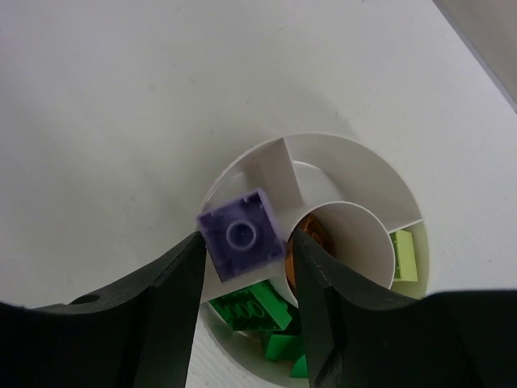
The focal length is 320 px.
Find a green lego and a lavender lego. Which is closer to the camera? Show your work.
Green lego: at (406, 272), depth ≈ 19.7 cm
Lavender lego: at (239, 230), depth ≈ 13.8 cm
Comparison: 13.8 < 19.7
Answer: lavender lego
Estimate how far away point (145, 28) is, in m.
0.267
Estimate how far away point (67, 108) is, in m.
0.247
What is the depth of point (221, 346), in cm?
16.8
